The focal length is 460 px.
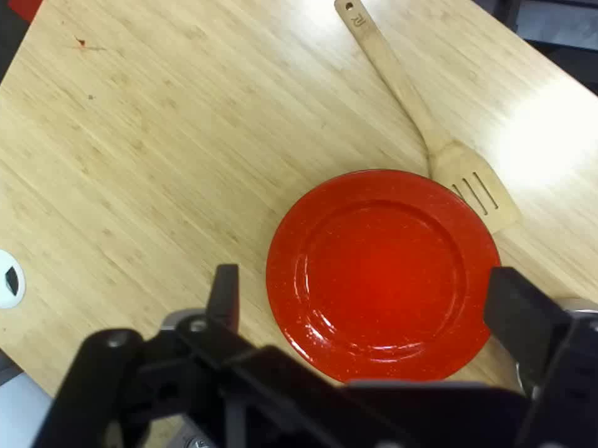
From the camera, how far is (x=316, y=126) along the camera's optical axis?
1.734ft

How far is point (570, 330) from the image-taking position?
4.76 inches

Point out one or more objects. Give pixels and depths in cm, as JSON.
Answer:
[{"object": "red plate", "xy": [380, 274], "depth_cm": 54.0}, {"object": "wooden spatula", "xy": [435, 133], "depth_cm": 49.7}]

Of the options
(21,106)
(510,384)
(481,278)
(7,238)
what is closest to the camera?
(481,278)

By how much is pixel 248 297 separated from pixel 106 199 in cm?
23.4

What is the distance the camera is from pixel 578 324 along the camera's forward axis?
0.12 m

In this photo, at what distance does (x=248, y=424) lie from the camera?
9.7 cm

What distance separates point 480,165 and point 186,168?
345 mm

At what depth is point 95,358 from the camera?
9.9cm

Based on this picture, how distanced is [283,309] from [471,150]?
0.28 m

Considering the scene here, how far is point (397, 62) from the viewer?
493mm

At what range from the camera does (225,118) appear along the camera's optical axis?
55.1 cm

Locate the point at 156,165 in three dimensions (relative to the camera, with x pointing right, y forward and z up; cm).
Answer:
(-18.5, 58.4, 7.5)

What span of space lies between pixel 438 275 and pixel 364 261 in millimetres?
85

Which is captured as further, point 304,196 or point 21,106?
point 21,106

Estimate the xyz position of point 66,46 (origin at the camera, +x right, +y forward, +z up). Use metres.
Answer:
(-0.300, 0.581, 0.229)

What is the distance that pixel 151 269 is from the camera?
2.014ft

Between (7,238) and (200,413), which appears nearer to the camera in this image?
(200,413)
